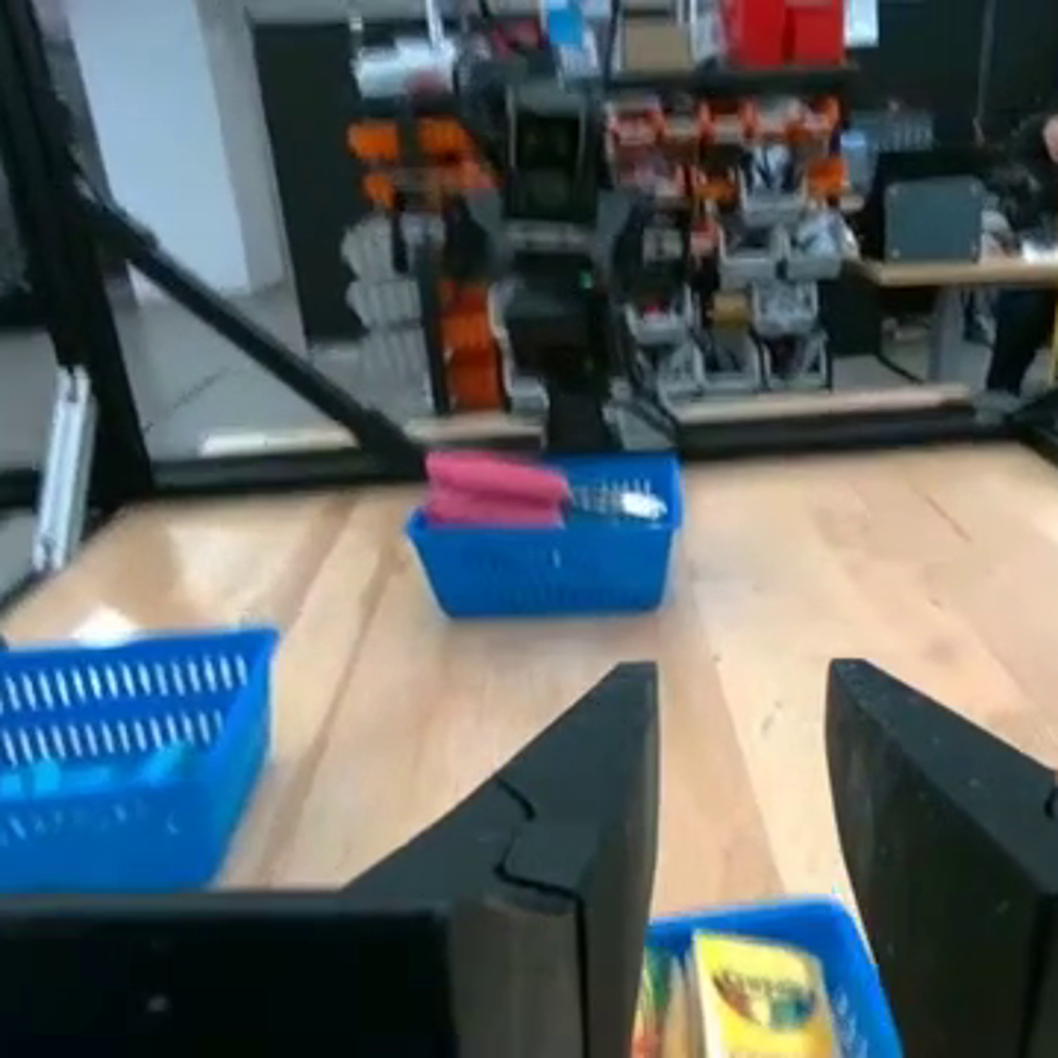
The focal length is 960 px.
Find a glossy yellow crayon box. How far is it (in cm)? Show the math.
Pixel: (765, 1012)
Endpoints: (695, 994), (824, 994)
Span in the image = 824 - 695 = 129 px
True span ≈ 3.3 cm
Distance = focal length * true span / span in the image = 960 * 3.3 / 129 = 24.6 cm
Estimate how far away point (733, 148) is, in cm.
214.9
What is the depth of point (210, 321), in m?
0.700
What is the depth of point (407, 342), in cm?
290.9
